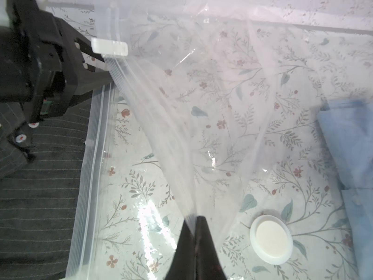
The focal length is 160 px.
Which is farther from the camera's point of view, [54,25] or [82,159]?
[82,159]

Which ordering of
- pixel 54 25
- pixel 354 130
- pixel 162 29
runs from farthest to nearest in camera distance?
1. pixel 162 29
2. pixel 354 130
3. pixel 54 25

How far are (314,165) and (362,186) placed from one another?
0.07 m

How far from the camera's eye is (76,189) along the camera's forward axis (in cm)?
23.0

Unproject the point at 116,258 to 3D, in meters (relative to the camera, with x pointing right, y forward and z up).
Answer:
(-0.097, 0.227, -0.154)

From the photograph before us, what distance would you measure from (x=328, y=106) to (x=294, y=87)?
6.9 cm

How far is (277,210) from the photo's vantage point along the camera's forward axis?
0.764 feet

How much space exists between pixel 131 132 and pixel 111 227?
14.0 centimetres

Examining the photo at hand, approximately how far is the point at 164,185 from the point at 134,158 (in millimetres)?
67

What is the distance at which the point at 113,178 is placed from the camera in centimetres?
25.8

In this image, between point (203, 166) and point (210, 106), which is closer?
point (203, 166)

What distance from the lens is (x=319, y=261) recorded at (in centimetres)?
21.2

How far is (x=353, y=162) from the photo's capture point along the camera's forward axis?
0.24 metres

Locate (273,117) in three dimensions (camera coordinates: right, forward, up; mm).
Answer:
(159, 275, 38)

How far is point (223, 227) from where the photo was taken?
23.0 cm

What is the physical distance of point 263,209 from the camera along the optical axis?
0.768 ft

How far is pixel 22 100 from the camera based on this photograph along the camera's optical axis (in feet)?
0.49
